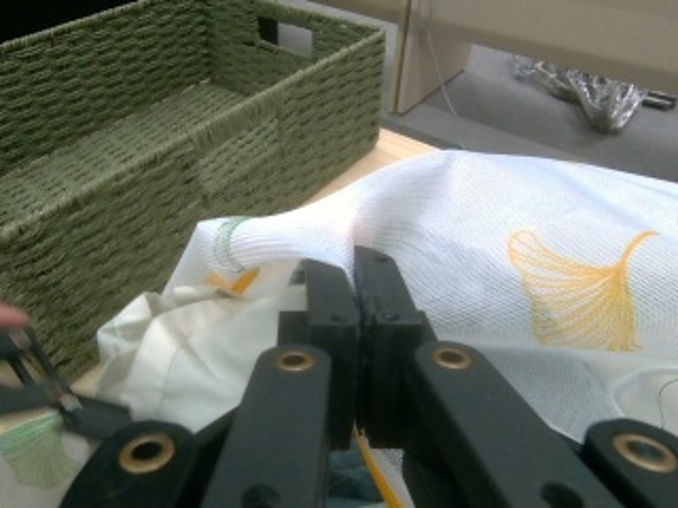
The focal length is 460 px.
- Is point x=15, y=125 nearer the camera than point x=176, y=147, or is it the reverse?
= point x=176, y=147
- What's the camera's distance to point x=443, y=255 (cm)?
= 15.9
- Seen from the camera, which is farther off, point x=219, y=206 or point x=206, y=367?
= point x=219, y=206
